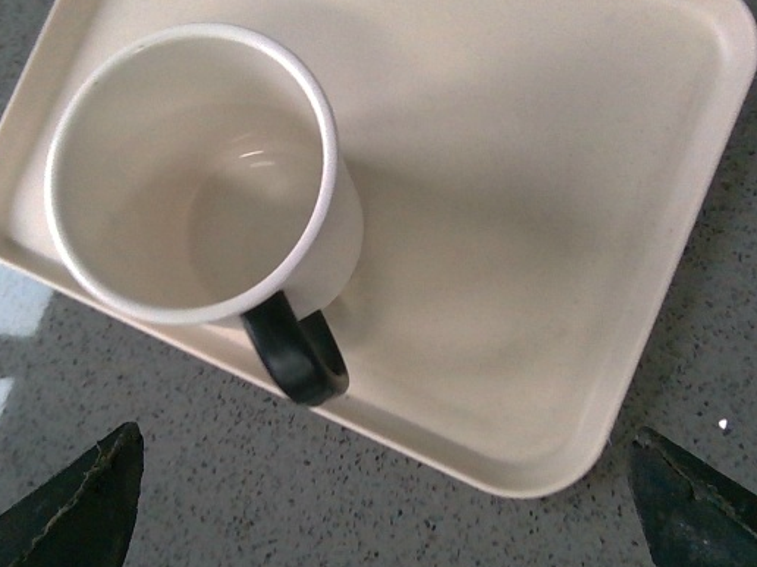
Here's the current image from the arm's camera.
Holding the gripper still, which way must the mug be shifted, left or right as the camera sees it, to end up at the gripper?
[1] left
[2] right
Answer: 2
To find the mug in a copy of this photo rotated 180 degrees, should you look on the left or right?
[1] right
[2] left
Answer: 1
